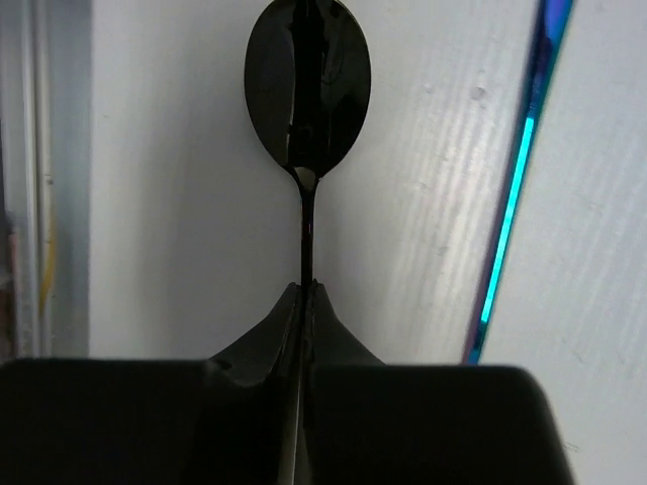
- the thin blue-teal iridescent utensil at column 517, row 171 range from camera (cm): 13
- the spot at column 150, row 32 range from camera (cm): 13
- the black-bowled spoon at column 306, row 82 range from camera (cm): 12
